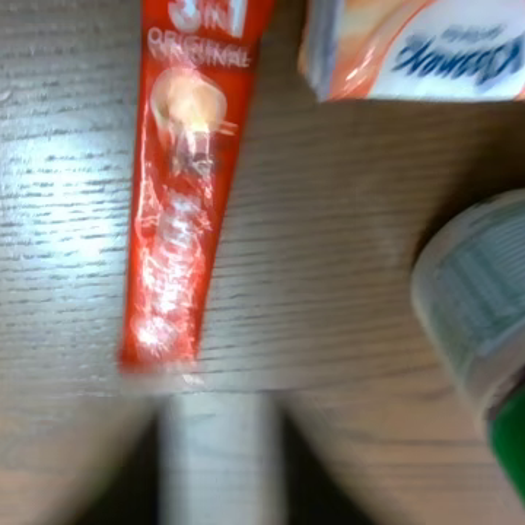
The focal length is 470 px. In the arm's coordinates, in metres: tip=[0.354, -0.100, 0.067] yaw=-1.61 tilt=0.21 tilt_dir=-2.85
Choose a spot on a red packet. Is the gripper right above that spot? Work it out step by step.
Red packet: at (201, 34)
Spot straight below the gripper: (196, 236)
Error right in the picture ≈ 0.002 m
Error up in the picture ≈ 0.060 m
Picture right, in the arm's axes = (cos(yaw), sin(yaw)) = (cos(-1.61), sin(-1.61)) = (-0.039, -0.999)
Picture up, in the arm's axes = (-sin(yaw), cos(yaw)) = (0.999, -0.039)
Move = error right * picture right + error up * picture up = 0.002 * (-0.039, -0.999) + 0.060 * (0.999, -0.039) = (0.060, -0.004) m
New position = tip + move = (0.354, -0.100) + (0.060, -0.004) = (0.414, -0.104) m
Distance to move = sqrt(0.060^2 + (-0.004)^2) = 0.060 m
Lined up (within 0.02 m)? 0.060 >= 0.02, so no
